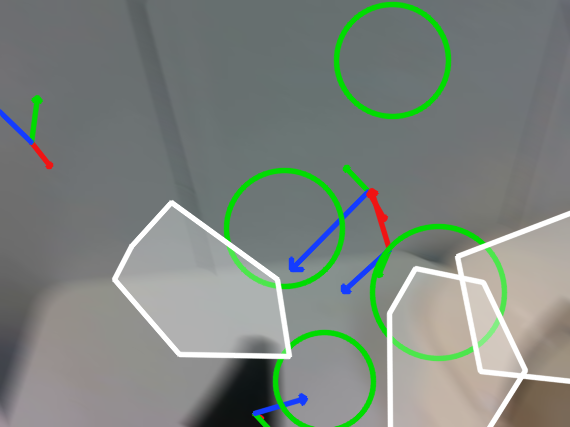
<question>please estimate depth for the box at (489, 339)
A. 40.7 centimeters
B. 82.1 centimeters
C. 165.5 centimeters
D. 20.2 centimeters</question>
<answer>A. 40.7 centimeters</answer>
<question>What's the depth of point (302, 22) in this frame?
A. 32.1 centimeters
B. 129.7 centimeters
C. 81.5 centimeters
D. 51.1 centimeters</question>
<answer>D. 51.1 centimeters</answer>
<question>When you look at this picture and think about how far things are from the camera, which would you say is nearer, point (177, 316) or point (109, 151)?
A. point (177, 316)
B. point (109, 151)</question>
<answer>B. point (109, 151)</answer>
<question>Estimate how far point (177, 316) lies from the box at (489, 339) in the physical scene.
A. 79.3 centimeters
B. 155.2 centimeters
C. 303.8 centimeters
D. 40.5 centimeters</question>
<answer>D. 40.5 centimeters</answer>
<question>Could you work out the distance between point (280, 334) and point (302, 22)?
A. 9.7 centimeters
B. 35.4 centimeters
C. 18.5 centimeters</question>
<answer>B. 35.4 centimeters</answer>
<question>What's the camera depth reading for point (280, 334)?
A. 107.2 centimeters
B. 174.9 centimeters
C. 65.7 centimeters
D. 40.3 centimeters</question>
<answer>C. 65.7 centimeters</answer>
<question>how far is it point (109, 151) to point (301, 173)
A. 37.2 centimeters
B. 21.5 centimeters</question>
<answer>B. 21.5 centimeters</answer>
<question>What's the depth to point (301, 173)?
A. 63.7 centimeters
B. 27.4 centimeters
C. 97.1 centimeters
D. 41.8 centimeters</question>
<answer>A. 63.7 centimeters</answer>
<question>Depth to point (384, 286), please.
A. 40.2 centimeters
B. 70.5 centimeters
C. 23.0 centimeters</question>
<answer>B. 70.5 centimeters</answer>
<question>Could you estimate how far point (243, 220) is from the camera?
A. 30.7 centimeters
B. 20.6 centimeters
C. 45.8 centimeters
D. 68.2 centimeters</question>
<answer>D. 68.2 centimeters</answer>
